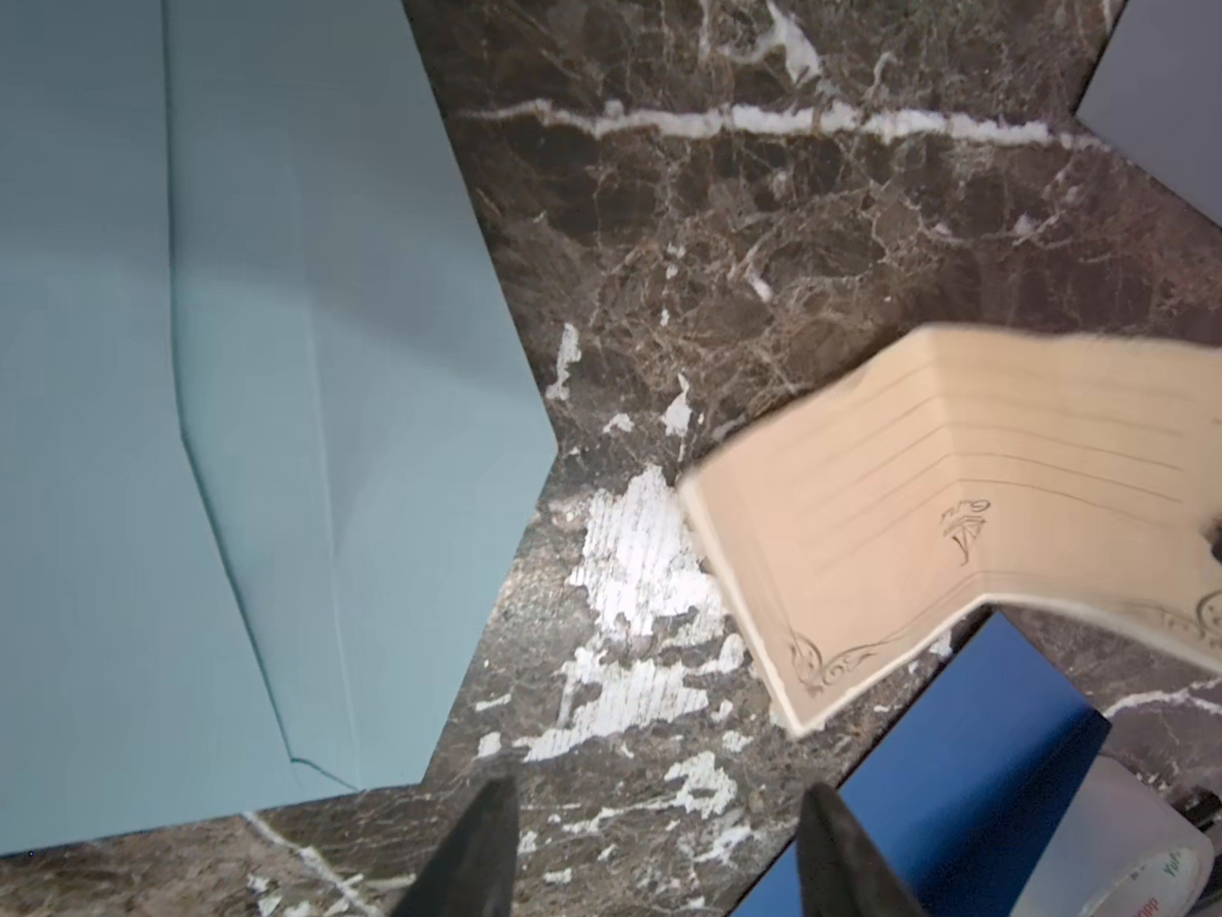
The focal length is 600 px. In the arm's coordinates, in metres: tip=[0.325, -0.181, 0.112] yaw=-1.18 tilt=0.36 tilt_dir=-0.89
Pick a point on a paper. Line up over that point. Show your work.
Paper: pixel (1011, 466)
Spot straight below the gripper: (547, 537)
Error right in the picture ≈ 0.154 m
Error up in the picture ≈ 0.010 m
Picture right, in the arm's axes = (cos(yaw), sin(yaw)) = (cos(-1.18), sin(-1.18)) = (0.381, -0.925)
Picture up, in the arm's axes = (-sin(yaw), cos(yaw)) = (0.925, 0.381)
Move = error right * picture right + error up * picture up = 0.154 * (0.381, -0.925) + 0.010 * (0.925, 0.381) = (0.068, -0.139) m
New position = tip + move = (0.325, -0.181) + (0.068, -0.139) = (0.393, -0.320) m
Length of the move = sqrt(0.068^2 + (-0.139)^2) = 0.155 m
Already lined up (within 0.02 m)? 0.155 >= 0.02, so no
